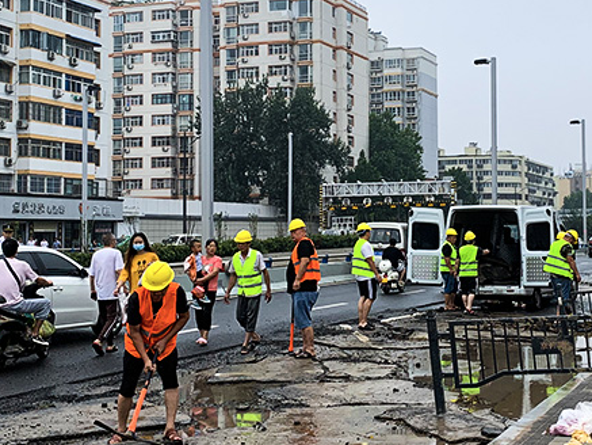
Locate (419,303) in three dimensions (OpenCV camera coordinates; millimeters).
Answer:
(2850, 1857, 23934)

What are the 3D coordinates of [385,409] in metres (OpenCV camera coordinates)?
(0.88, 1.82, 10.25)

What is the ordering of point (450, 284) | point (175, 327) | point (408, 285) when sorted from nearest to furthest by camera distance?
1. point (175, 327)
2. point (450, 284)
3. point (408, 285)

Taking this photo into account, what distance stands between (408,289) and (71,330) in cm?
1396

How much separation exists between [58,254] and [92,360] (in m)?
2.60

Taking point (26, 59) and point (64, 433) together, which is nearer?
point (64, 433)

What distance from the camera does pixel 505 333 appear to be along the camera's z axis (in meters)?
10.1

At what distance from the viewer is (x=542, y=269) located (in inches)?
836

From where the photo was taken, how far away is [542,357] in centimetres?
1044

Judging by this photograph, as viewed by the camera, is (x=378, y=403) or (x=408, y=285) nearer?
(x=378, y=403)

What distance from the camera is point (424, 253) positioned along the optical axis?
24.9m

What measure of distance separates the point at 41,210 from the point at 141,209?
29.7 feet

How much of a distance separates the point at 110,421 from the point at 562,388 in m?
4.61

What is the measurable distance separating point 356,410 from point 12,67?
58.2m

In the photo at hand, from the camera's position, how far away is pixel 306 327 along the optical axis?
45.6ft

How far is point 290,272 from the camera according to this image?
562 inches

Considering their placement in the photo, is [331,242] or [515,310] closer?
[515,310]

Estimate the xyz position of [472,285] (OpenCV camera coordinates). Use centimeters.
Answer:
(319, 114, 1868)

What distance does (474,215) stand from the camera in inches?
844

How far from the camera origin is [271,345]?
1556cm

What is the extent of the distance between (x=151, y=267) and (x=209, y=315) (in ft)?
24.0

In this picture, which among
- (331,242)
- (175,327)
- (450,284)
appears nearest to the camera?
(175,327)

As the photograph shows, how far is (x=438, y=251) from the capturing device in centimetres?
2483
